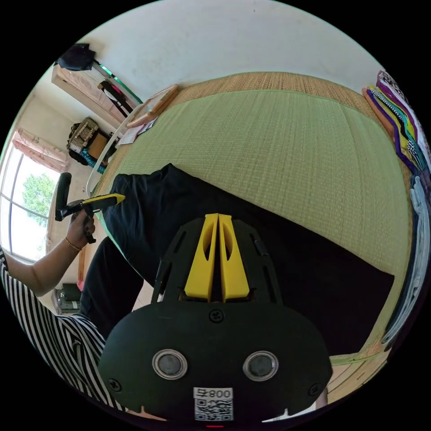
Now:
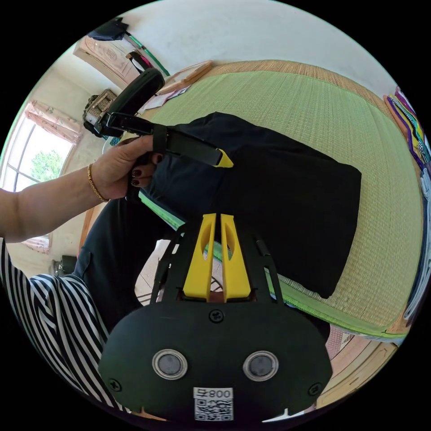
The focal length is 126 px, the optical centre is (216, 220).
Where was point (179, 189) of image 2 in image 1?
[145, 252]
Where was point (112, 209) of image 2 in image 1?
[101, 261]
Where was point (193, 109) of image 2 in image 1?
[155, 154]
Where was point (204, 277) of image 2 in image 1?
moved
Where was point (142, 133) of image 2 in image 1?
moved
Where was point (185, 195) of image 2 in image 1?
[149, 258]
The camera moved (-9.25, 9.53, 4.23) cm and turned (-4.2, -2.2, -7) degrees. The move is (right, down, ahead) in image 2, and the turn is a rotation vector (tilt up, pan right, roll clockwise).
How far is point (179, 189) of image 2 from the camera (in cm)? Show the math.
Same point in image 1: (145, 252)
Lens distortion: too large to triangulate
Estimated depth: about 23.4 cm
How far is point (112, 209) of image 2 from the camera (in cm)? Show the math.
Same point in image 1: (101, 261)
Lens distortion: too large to triangulate
Estimated depth: about 27.7 cm
